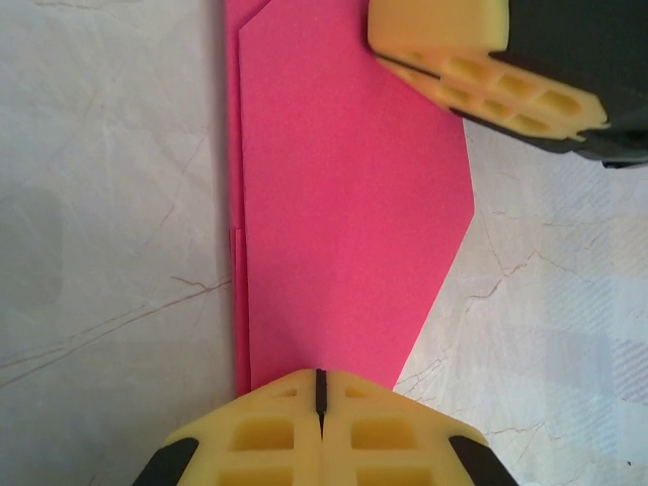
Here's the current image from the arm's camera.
Question: Tell me the sideways offset of the pink paper at (358, 191) relative to the end effector.
Answer: 10 mm right

Question: Vertical misalignment, gripper frame, to the pink paper at (358, 191): how much and which way?
Answer: 38 mm up

Question: Along the gripper's forward direction, how far do the fingertips have left to the pink paper at (358, 191)?
Answer: ~35 mm

